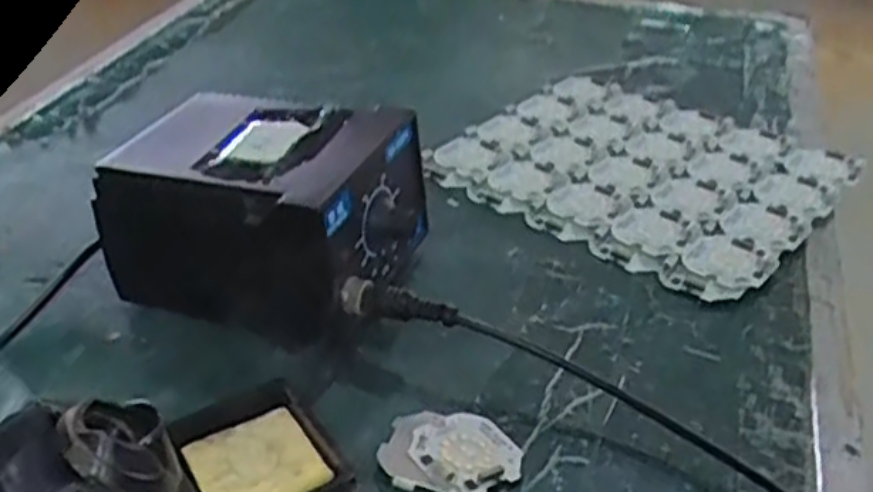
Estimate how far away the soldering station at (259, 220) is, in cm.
48.5
